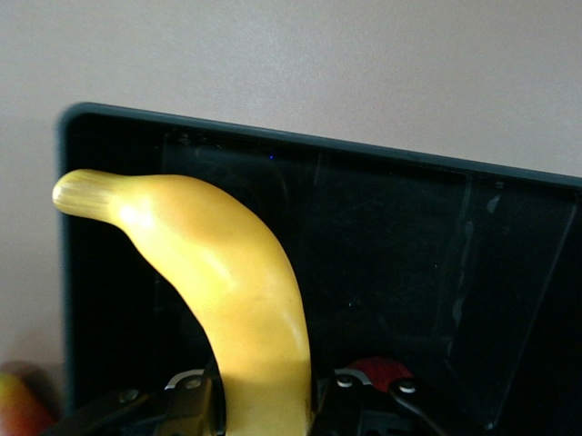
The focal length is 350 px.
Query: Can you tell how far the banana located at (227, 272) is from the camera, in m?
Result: 0.112 metres
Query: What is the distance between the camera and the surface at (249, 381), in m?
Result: 0.114 metres
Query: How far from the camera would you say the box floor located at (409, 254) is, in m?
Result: 0.269 metres
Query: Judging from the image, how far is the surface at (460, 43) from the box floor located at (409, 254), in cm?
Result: 14.9 centimetres
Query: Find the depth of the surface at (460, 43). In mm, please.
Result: 226 millimetres
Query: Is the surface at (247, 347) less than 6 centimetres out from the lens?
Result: no
